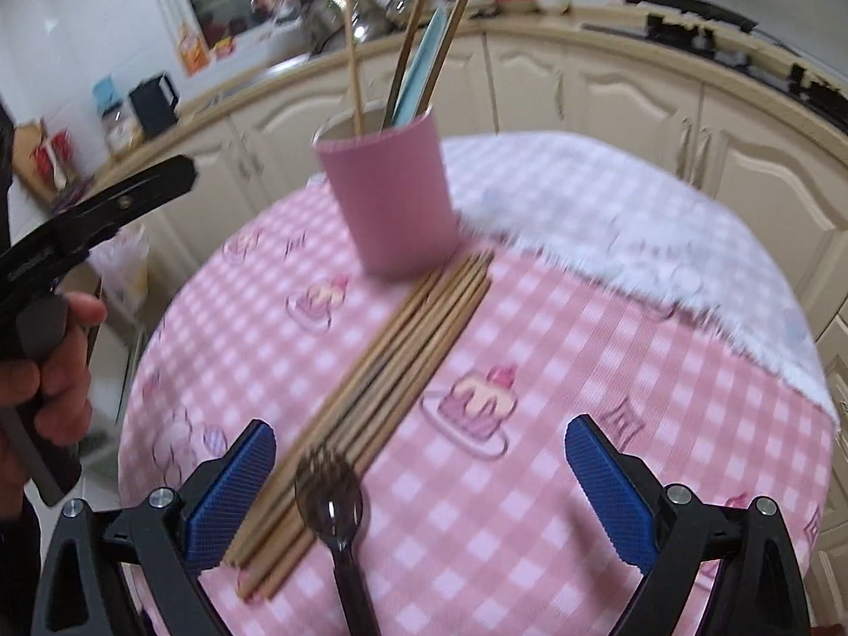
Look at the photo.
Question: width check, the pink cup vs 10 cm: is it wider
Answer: No.

